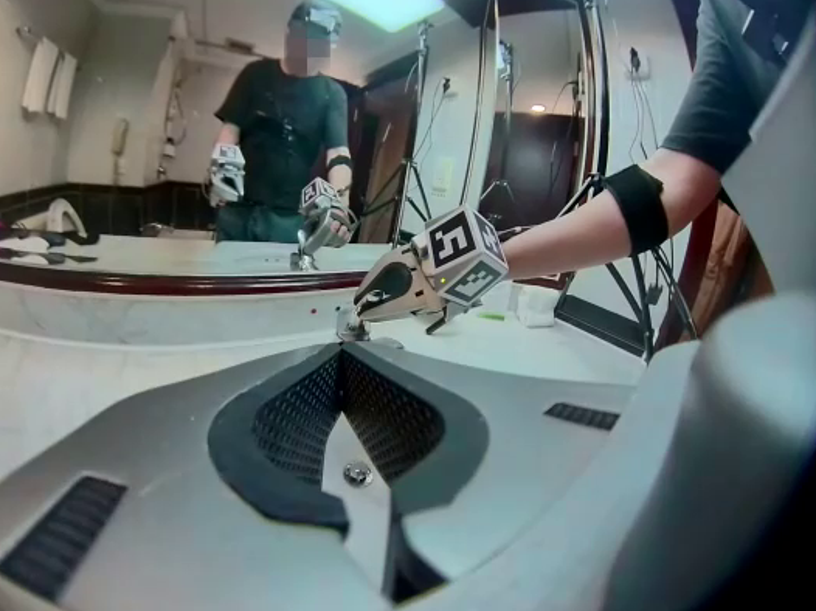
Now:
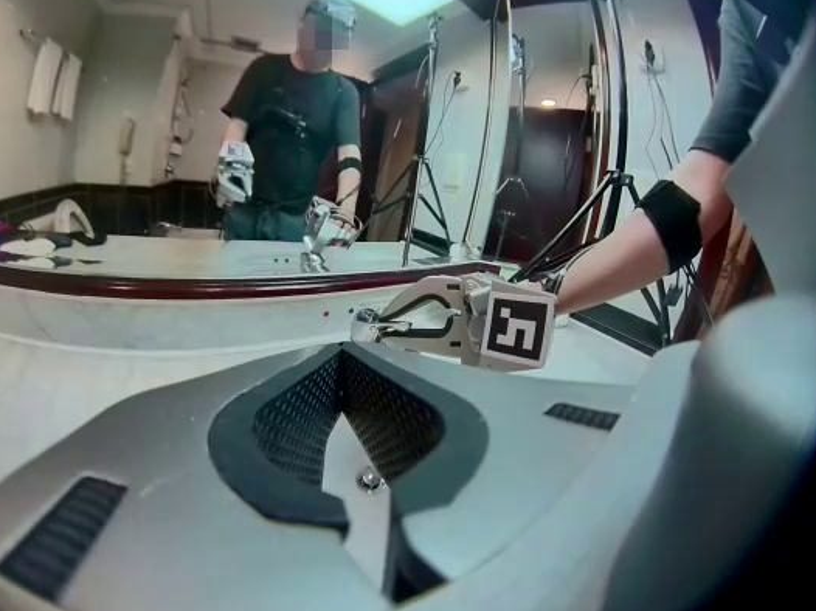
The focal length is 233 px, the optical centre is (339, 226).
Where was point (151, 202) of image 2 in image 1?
[143, 203]
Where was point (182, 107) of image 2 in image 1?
[175, 108]
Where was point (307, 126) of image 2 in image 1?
[294, 129]
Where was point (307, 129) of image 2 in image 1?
[295, 132]
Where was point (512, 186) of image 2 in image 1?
[498, 190]
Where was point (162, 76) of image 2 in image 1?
[156, 77]
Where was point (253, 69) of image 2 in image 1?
[246, 72]
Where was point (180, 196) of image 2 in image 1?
[172, 197]
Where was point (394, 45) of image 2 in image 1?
[386, 51]
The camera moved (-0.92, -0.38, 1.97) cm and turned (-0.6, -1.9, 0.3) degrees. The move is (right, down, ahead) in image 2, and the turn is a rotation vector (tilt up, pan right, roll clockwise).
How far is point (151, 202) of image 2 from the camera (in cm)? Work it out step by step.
In image 1: (143, 203)
Lens distortion: too large to triangulate
Depth ≈ 134.3 cm
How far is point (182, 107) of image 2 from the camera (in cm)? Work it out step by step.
In image 1: (175, 108)
Lens distortion: too large to triangulate
Depth ≈ 164.9 cm
